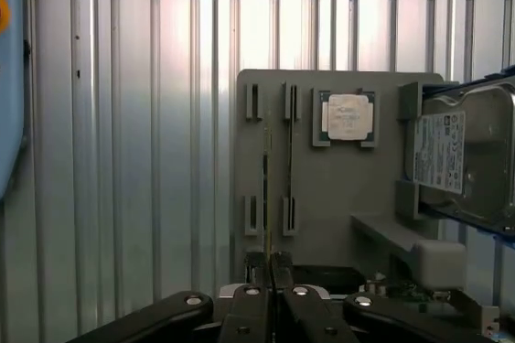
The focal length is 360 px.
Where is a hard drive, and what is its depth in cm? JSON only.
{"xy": [471, 143], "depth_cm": 25.4}
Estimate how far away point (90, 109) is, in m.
0.359
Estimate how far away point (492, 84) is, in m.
0.239
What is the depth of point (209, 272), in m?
0.365
